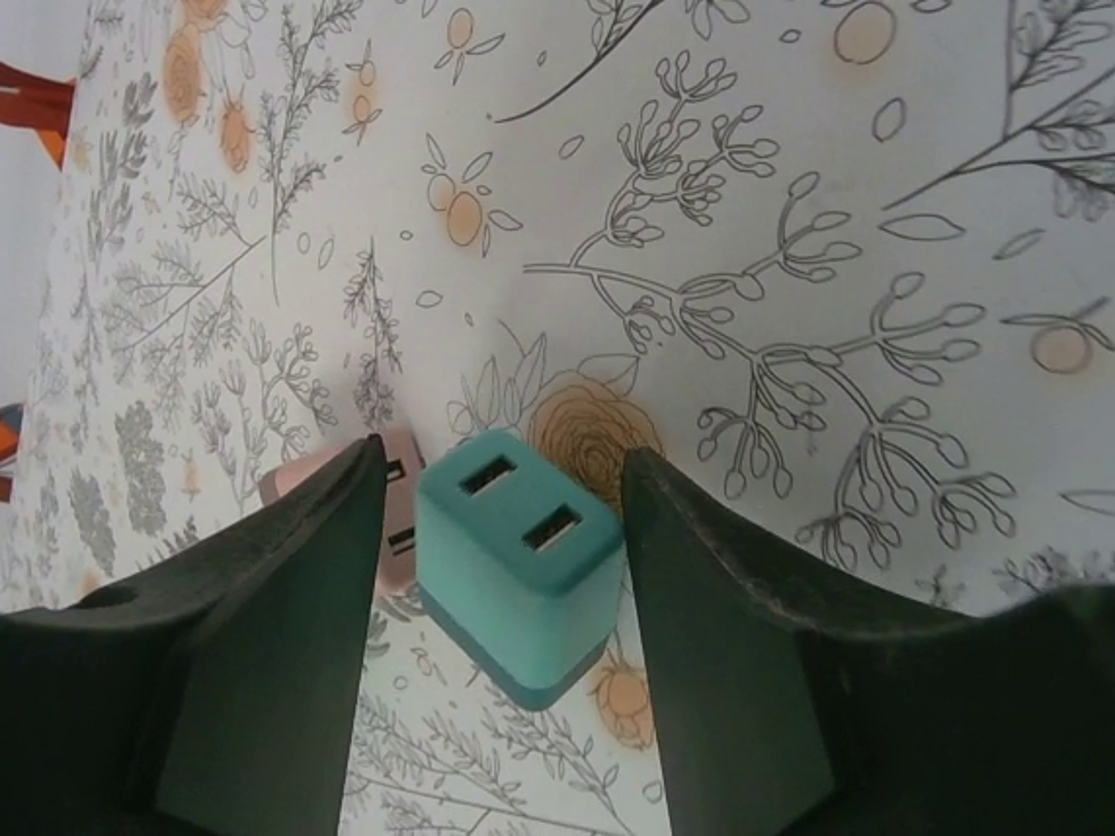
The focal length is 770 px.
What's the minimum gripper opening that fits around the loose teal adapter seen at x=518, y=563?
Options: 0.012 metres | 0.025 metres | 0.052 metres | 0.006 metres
0.052 metres
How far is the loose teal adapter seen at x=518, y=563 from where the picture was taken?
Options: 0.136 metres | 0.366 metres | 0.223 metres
0.136 metres
